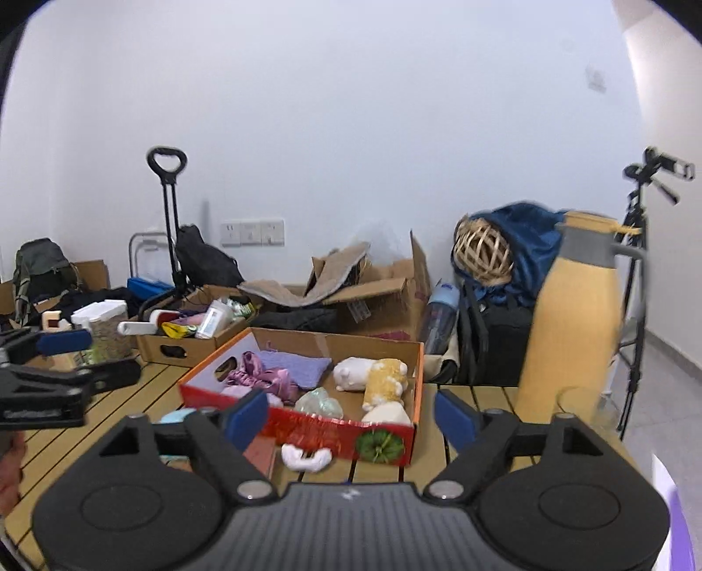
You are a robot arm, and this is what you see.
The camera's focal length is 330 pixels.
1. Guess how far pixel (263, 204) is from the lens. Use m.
1.065 meters or so.
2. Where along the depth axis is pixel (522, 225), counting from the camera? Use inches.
The depth is 31.7 inches.
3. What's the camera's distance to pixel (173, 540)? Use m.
That's 0.038 meters.
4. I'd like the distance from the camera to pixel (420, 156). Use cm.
It's 93.4 centimeters away.
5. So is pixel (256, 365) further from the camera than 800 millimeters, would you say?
no
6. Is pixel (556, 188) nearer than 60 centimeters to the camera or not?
no
